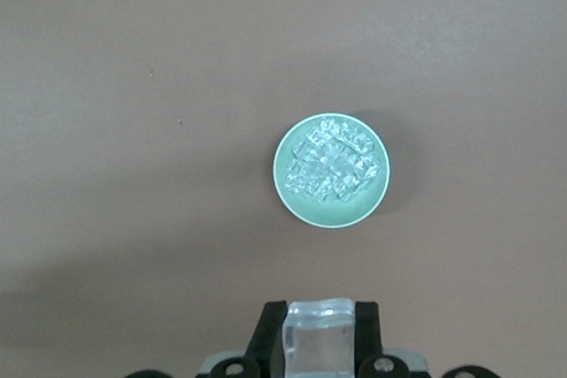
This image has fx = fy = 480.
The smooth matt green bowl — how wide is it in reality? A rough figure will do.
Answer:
about 135 mm
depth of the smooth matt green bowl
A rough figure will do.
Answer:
about 565 mm
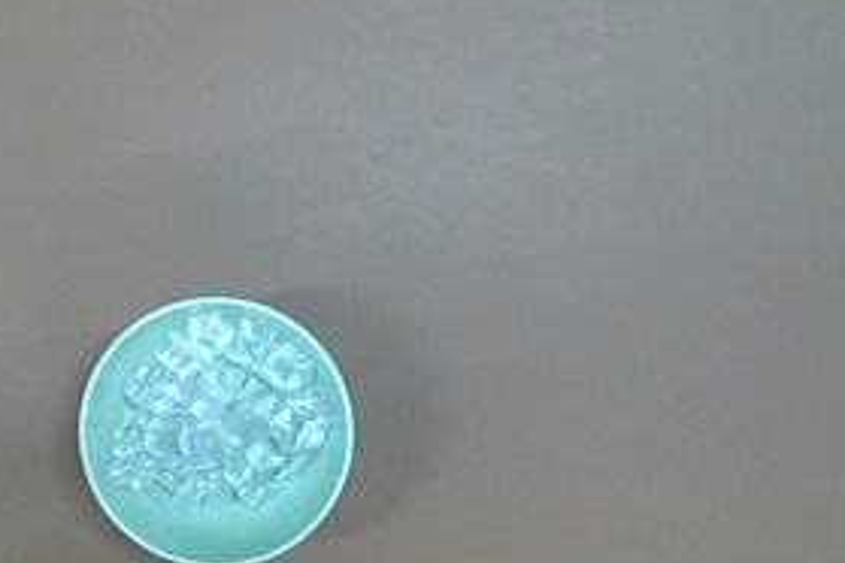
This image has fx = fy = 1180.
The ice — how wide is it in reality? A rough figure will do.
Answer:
about 102 mm
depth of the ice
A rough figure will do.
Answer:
about 591 mm
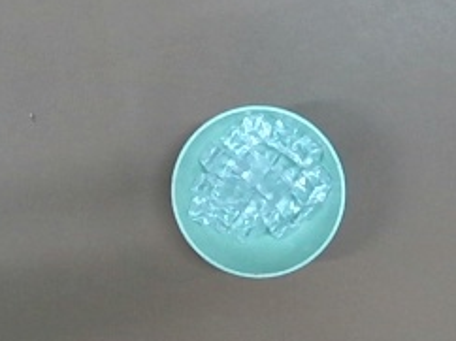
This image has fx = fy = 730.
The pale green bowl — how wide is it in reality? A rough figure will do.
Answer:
about 134 mm
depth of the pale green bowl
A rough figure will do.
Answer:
about 582 mm
